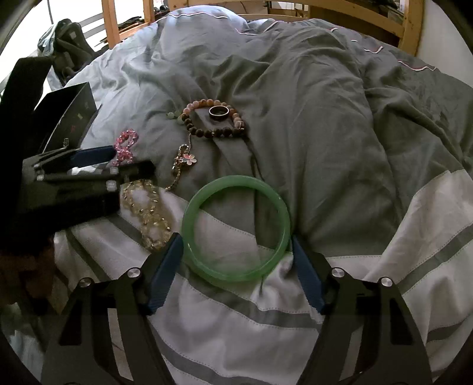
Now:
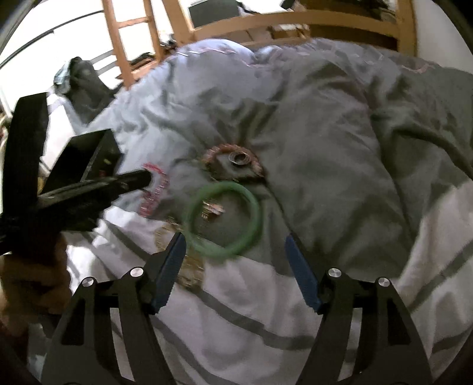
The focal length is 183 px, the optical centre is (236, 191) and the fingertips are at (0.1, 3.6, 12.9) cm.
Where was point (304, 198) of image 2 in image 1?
[288, 160]
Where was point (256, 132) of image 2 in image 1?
[240, 88]
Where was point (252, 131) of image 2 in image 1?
[236, 87]
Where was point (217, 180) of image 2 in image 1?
[193, 135]
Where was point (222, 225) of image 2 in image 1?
[195, 180]
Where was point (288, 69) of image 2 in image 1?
[281, 37]
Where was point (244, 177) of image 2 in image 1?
[223, 130]
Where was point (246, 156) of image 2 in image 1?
[226, 110]
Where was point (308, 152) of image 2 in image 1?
[296, 113]
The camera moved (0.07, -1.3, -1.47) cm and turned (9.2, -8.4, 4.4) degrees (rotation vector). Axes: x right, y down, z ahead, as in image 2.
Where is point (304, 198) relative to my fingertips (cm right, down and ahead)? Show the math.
In image 1: (288, 160)
Lens distortion: too large to triangulate
Depth by eye ≈ 13.8 cm
Right of the camera ≈ 5.4 cm
Down from the camera ≈ 0.6 cm
Offset = (right, down, depth) - fingertips = (5.4, 0.6, 13.8) - (0.1, 3.6, 12.9) = (5.3, -3.0, 0.9) cm
Would closing now pinch that exact spot? no
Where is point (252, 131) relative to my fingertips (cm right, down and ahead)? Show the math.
In image 1: (236, 87)
Lens distortion: too large to triangulate
Depth by eye ≈ 21.1 cm
Right of the camera ≈ 1.9 cm
Down from the camera ≈ -7.1 cm
Offset = (right, down, depth) - fingertips = (1.9, -7.1, 21.1) - (0.1, 3.6, 12.9) = (1.8, -10.7, 8.2) cm
Would closing now pinch that exact spot? no
